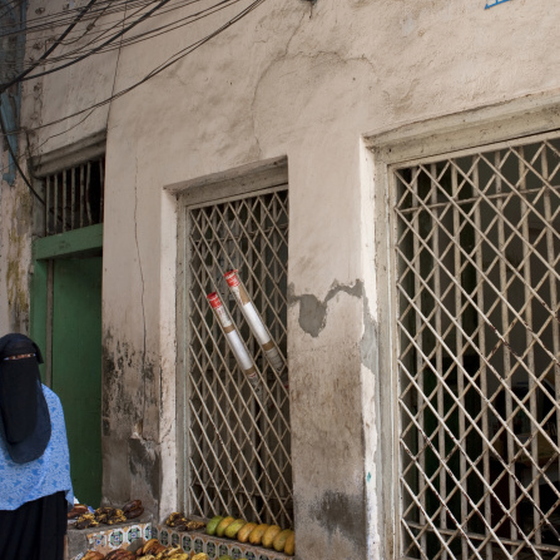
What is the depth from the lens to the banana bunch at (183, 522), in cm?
480.9
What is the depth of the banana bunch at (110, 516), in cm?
502.7
